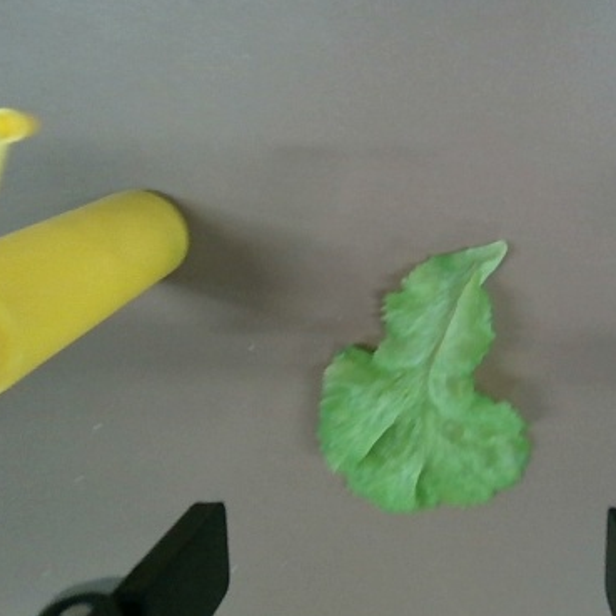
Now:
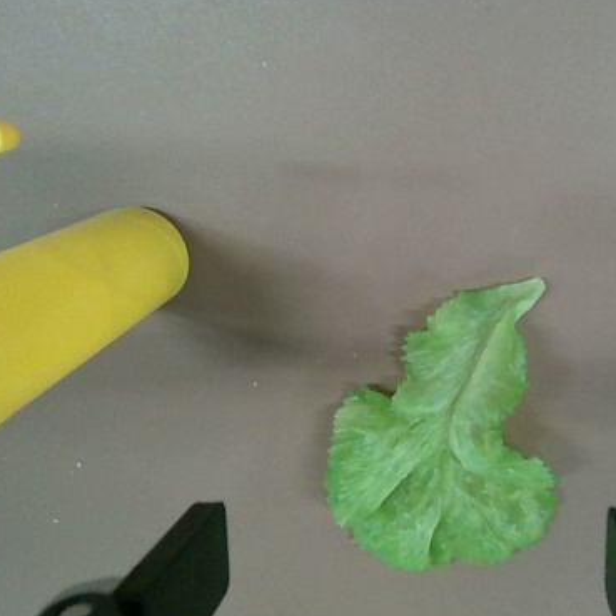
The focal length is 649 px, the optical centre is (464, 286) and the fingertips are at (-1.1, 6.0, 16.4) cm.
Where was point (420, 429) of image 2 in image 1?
[402, 383]
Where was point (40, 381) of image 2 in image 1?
[61, 337]
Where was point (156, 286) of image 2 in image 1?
[159, 258]
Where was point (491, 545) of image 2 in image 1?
[472, 487]
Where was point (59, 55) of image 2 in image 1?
[61, 55]
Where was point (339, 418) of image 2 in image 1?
[328, 374]
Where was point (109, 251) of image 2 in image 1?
[118, 227]
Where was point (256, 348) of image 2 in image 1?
[250, 314]
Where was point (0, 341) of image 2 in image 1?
[29, 301]
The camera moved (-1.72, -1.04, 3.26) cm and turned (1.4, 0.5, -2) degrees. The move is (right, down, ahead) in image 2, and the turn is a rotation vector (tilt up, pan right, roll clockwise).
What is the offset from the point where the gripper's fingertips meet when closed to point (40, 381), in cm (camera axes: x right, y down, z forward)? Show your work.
Same point in image 1: (61, 337)
Lens distortion: small
Corrected for the turn = (61, 337) rotated by (-1.4, -0.5, 2) degrees = (50, 339)
Disparity in y = 339 - 381 = -42 px
Pixels from centre = 339 - 286 = 53 px
Depth = (focal length · move down - pixels from centre · move ahead) / disparity = (649 · (-1.04) - 53 · 3.26) / (-42) = (-674.96 - 172.78) / (-42) = -847.74 / (-42) = 20.2 cm
Right of the camera ≈ -13.4 cm
Down from the camera ≈ 3.0 cm
Offset = (right, down, depth) - fingertips = (-13.4, 3.0, 20.2) - (-1.1, 6.0, 16.4) = (-12.3, -3.0, 3.8) cm
Would closing now pinch that exact spot? no
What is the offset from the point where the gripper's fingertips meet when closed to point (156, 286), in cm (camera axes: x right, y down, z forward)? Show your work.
Same point in image 1: (159, 258)
Lens distortion: small
Corrected for the turn = (159, 258) rotated by (-1.4, -0.5, 2) degrees = (153, 263)
Disparity in y = 263 - 286 = -23 px
Pixels from centre = 263 - 286 = -23 px
Depth = (focal length · move down - pixels from centre · move ahead) / disparity = (649 · (-1.04) - (-23) · 3.26) / (-23) = (-674.96 - (-74.98)) / (-23) = -599.98 / (-23) = 26.1 cm
Right of the camera = (x - centre x) · depth / focal length = (156 - 464) · 26.1 / 649 = -12.4 cm
Down from the camera = (y - centre y) · depth / focal length = (286 - 286) · 26.1 / 649 = 0.0 cm
Offset = (right, down, depth) - fingertips = (-12.4, 0.0, 26.1) - (-1.1, 6.0, 16.4) = (-11.3, -6.0, 9.7) cm
Would closing now pinch that exact spot? no
